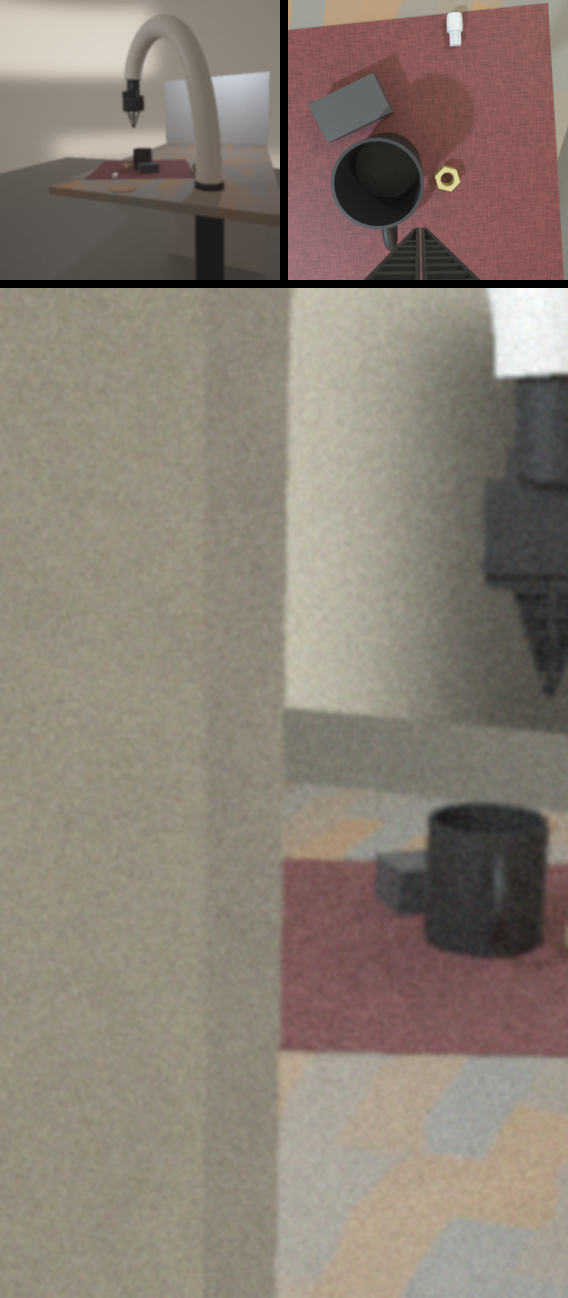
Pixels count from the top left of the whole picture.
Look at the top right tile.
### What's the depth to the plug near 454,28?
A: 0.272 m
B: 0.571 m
A

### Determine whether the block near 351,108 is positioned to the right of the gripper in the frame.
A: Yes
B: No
B

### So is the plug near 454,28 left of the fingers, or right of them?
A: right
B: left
A

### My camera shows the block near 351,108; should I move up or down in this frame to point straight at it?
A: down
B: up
B

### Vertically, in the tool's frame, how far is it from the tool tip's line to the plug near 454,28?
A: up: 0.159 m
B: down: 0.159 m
A

